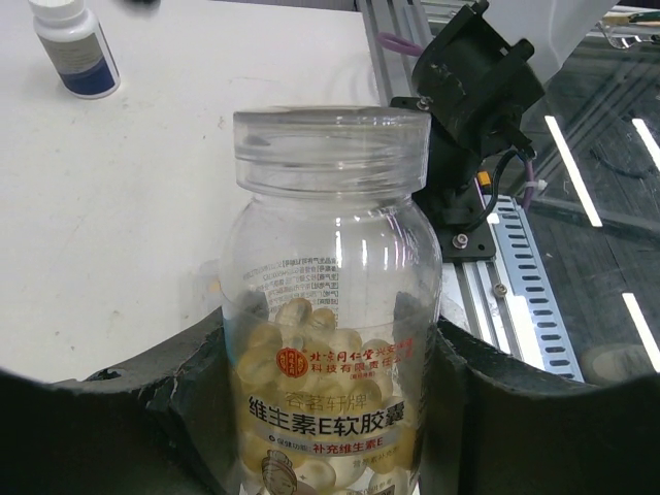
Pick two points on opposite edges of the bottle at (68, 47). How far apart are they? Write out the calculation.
Physical size ≈ 5.0 cm
Edge pixels: (50, 57), (101, 30)
Size in pixels = √((101 − 50)² + (57 − 30)²) = 58 px
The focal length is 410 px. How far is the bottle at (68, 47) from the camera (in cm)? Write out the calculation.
Distance from the camera = focal length × physical size / size in pixels = 410 × 5.0 / 58 = 35.3 cm
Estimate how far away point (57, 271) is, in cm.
30.5
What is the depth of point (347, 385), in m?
0.08
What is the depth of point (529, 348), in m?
0.33
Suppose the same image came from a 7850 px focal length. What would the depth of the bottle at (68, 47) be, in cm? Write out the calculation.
Distance from the camera = focal length × physical size / size in pixels = 7850 × 5.0 / 58 = 676.7 cm
